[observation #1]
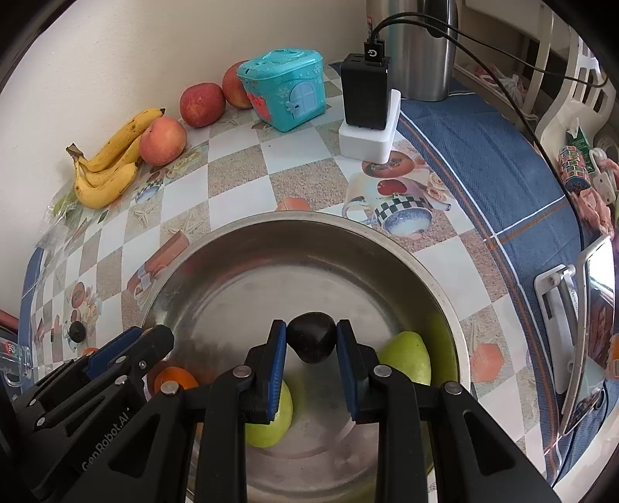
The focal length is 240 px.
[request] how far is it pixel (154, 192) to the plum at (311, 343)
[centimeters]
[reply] about 27.4 centimeters
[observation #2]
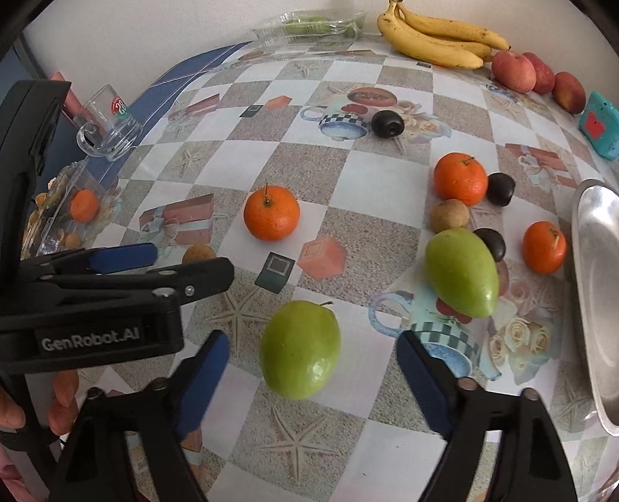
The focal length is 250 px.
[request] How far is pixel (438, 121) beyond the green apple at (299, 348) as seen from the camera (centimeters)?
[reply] about 9.1 centimeters
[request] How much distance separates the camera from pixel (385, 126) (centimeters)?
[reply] about 18.0 centimeters
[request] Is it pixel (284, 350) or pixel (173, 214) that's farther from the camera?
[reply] pixel (173, 214)
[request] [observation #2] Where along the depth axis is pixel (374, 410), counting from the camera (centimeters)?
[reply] about 11.3 centimeters
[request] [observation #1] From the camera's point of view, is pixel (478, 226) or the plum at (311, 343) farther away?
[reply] pixel (478, 226)
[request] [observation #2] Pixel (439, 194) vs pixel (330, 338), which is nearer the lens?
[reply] pixel (330, 338)
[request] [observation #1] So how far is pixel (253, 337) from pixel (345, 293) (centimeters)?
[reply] about 7.3 centimeters
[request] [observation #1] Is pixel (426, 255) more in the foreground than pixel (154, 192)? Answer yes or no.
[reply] yes
